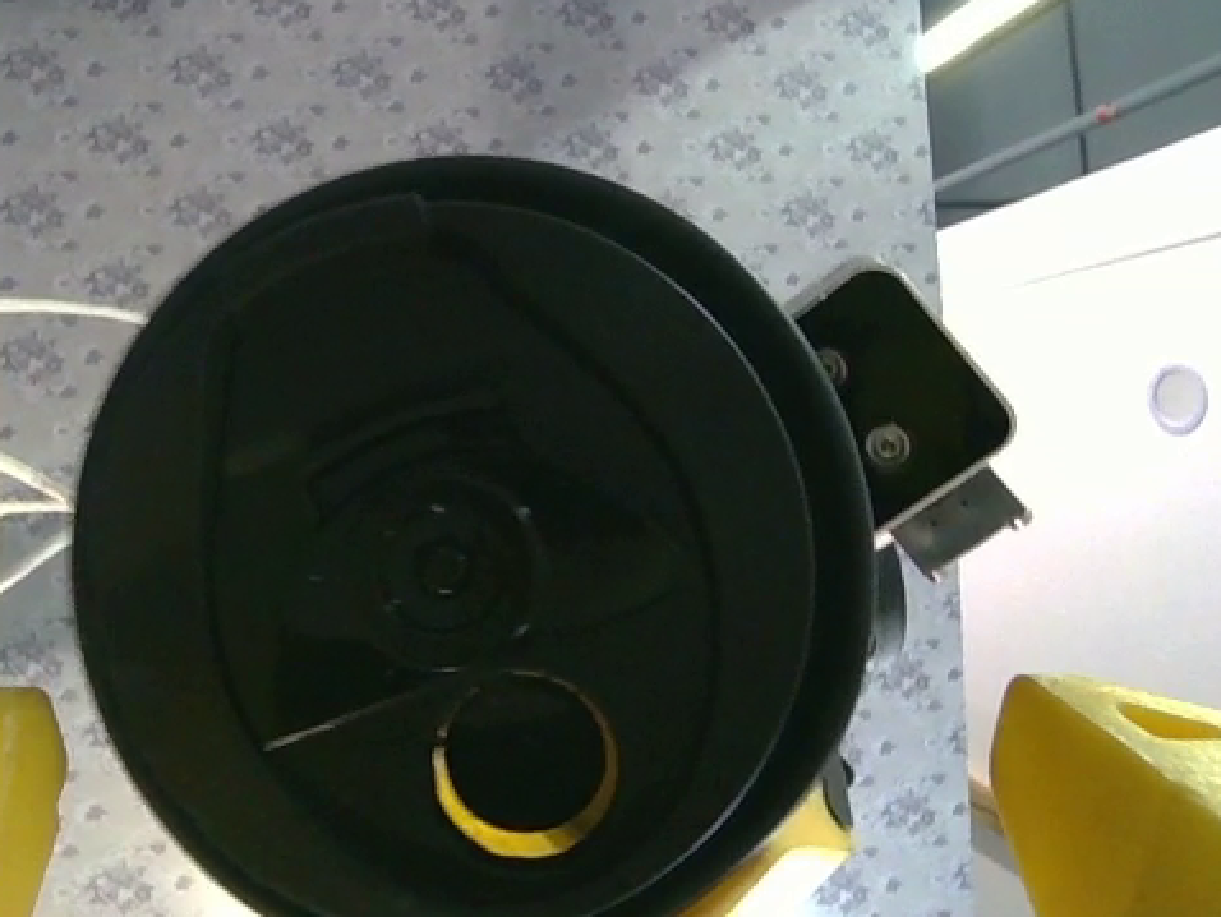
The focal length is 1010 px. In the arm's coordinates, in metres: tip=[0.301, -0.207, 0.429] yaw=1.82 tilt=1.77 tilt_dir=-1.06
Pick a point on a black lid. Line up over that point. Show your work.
Black lid: pixel (455, 489)
Where the gripper would land: (519, 733)
Offset right in the picture ≈ -0.008 m
Offset up in the picture ≈ -0.022 m, ignoring height (the point only appears above the landing spot because of the viewpoint)
Picture right, in the arm's axes = (cos(yaw), sin(yaw)) = (cos(1.82), sin(1.82)) = (-0.247, 0.969)
Picture up, in the arm's axes = (-sin(yaw), cos(yaw)) = (-0.969, -0.247)
Move = offset right × picture right + offset up × picture up = -0.008 × (-0.247, 0.969) + (-0.022) × (-0.969, -0.247) = (0.023, -0.002) m
Goal = tip + move = (0.301, -0.207) + (0.023, -0.002) = (0.324, -0.209) m
Length of the move = √(0.023² + (-0.002)²) = 0.023 m
Lined up before the move (within 0.02 m)? 0.023 ≥ 0.02, so no
